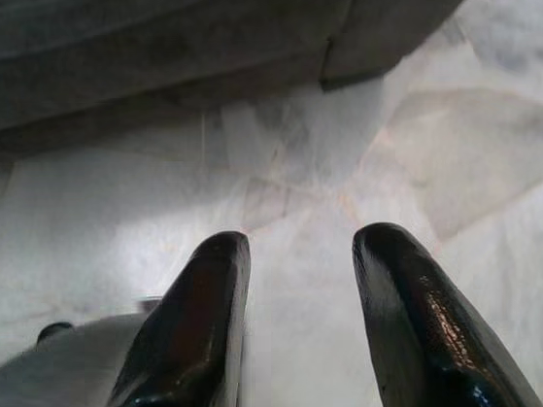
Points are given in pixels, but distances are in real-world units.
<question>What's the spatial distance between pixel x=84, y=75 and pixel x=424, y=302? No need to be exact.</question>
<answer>387 mm</answer>
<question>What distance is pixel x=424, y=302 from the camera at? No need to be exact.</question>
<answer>65 mm</answer>
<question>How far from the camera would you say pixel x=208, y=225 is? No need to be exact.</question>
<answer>638 mm</answer>
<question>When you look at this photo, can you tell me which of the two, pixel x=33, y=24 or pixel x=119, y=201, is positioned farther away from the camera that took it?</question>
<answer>Pixel x=119, y=201</answer>
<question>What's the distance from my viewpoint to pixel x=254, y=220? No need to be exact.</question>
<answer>644 mm</answer>
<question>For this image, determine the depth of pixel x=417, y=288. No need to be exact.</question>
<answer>68 mm</answer>
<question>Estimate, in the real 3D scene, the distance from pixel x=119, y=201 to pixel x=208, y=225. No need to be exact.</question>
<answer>151 mm</answer>
